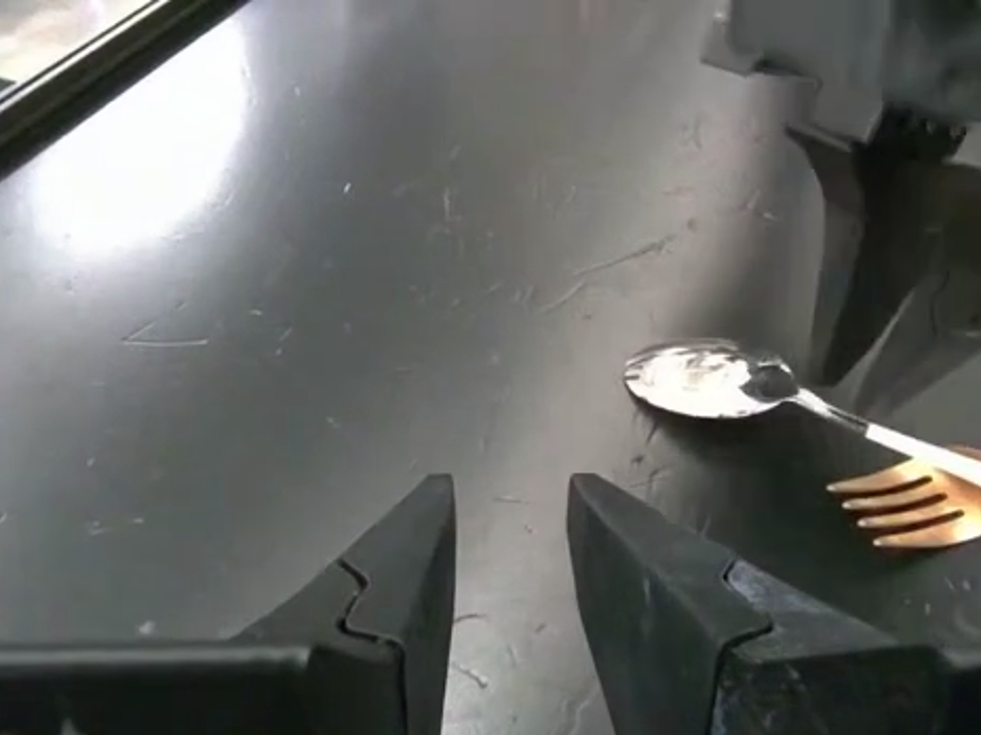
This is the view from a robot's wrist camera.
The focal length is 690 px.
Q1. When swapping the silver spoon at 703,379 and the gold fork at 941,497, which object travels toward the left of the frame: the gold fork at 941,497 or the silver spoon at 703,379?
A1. the gold fork

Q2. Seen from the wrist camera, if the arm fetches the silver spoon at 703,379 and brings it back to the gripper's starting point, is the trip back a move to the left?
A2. yes

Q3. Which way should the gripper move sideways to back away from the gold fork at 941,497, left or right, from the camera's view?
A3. left

